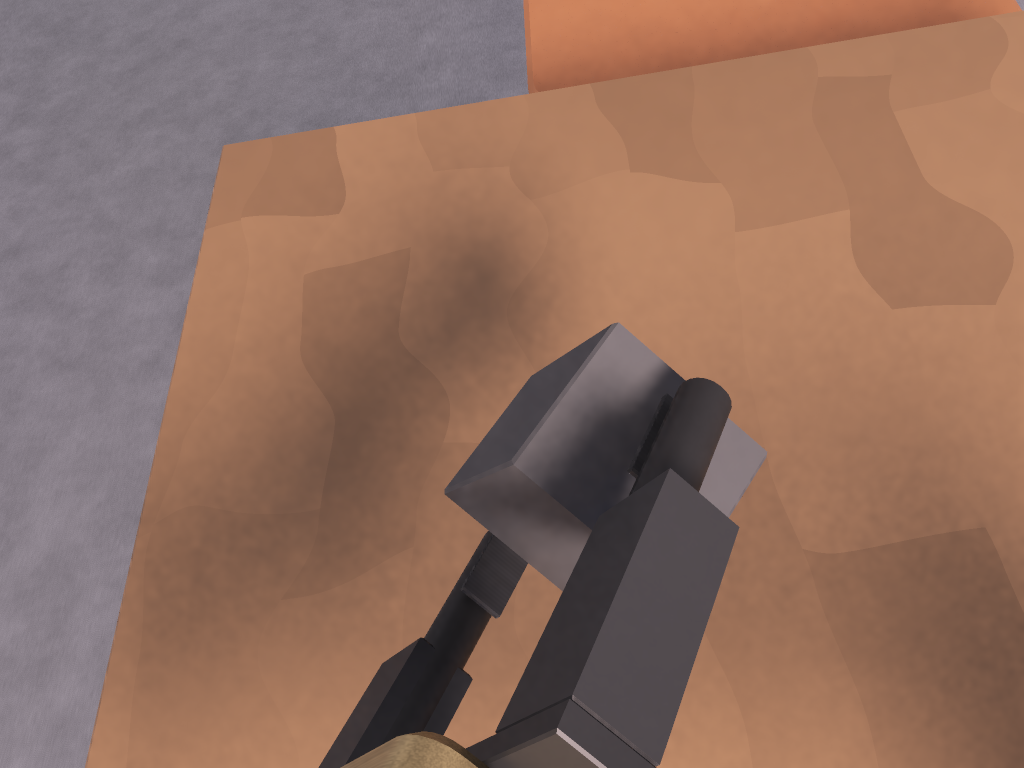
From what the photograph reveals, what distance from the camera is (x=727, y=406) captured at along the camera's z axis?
220 millimetres

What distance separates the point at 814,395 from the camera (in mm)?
443

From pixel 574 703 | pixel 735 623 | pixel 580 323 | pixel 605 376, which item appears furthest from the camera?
pixel 580 323

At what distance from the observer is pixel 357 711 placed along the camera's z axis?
25.1cm

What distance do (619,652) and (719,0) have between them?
92.1 centimetres

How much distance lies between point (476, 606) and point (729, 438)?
80mm

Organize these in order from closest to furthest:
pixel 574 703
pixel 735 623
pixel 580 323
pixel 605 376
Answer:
pixel 574 703
pixel 605 376
pixel 735 623
pixel 580 323

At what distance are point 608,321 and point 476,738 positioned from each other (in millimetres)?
209

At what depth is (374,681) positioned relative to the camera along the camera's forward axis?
259 mm

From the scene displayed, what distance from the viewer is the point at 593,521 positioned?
0.223 m

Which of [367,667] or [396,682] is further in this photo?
[367,667]

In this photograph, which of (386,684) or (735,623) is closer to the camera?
(386,684)

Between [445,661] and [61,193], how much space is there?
171.9cm

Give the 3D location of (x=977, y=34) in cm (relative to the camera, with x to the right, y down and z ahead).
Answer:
(27.0, -20.2, 58.2)

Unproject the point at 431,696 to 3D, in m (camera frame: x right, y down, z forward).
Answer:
(-0.020, 0.076, 0.243)

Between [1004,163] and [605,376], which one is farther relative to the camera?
[1004,163]

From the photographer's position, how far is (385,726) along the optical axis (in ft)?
0.769

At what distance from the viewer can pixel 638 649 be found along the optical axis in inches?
6.18

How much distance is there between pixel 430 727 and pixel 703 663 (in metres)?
0.165

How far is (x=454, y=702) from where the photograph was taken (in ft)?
0.810

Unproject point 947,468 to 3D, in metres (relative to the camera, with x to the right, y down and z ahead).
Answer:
(0.178, 0.034, 0.410)

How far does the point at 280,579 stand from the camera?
1.410 ft

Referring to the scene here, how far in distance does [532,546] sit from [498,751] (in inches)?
4.31
